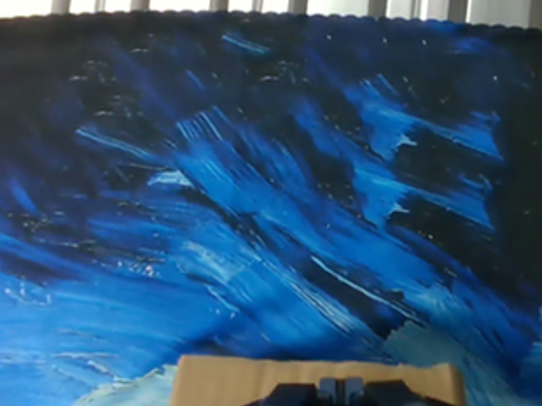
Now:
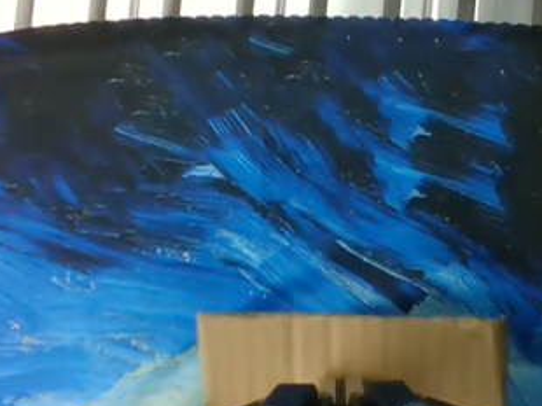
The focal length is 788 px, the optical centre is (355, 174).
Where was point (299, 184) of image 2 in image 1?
[273, 194]
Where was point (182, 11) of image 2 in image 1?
[151, 5]
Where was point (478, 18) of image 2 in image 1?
[470, 19]
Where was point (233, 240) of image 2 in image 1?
[200, 254]
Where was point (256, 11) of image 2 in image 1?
[230, 7]
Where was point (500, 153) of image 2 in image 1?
[491, 165]
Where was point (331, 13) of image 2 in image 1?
[311, 10]
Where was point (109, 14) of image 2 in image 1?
[73, 7]
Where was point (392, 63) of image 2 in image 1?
[376, 66]
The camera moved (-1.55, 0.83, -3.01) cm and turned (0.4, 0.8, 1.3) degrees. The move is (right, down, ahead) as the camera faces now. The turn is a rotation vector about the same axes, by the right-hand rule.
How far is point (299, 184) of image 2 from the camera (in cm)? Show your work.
In image 1: (273, 194)
Lens distortion: small
Without the rotation = (273, 194) rotated by (-0.4, -0.8, -1.3) degrees = (262, 202)
Parallax in x = 262 − 299 = -37 px
Pixels from centre = 262 − 355 = -93 px
Depth = (focal length × move right − pixels from centre × move ahead) ÷ parallax = (788 × (-1.55) − (-93) × (-3.01)) ÷ (-37) = (-1221.4 − 279.93) ÷ (-37) = -1501.33 ÷ (-37) = 40.6 cm
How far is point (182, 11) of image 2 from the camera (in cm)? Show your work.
In image 1: (151, 5)
Lens distortion: small
Without the rotation = (151, 5) rotated by (-0.4, -0.8, -1.3) degrees = (136, 15)
Parallax in x = 136 − 182 = -46 px
Pixels from centre = 136 − 355 = -219 px
Depth = (focal length × move right − pixels from centre × move ahead) ÷ parallax = (788 × (-1.55) − (-219) × (-3.01)) ÷ (-46) = (-1221.4 − 659.19) ÷ (-46) = -1880.59 ÷ (-46) = 40.9 cm
